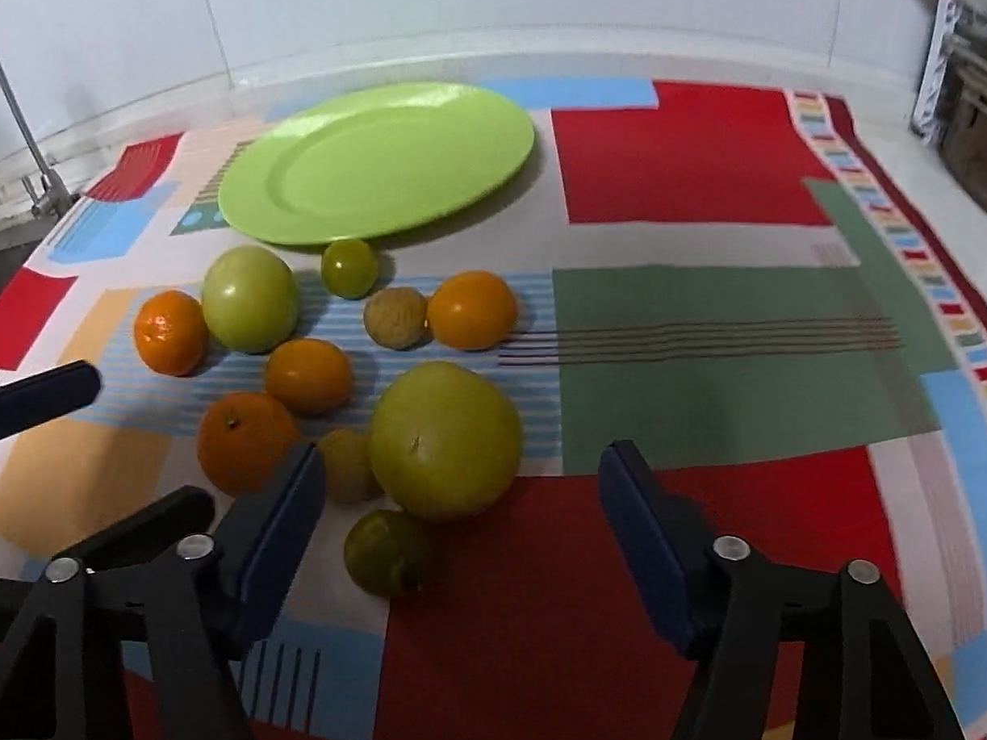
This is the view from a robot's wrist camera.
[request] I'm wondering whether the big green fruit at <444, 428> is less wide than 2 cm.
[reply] no
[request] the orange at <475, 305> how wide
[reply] 3.6 cm
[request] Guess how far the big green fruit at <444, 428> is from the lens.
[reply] 13.7 cm
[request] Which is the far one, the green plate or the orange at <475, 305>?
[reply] the green plate
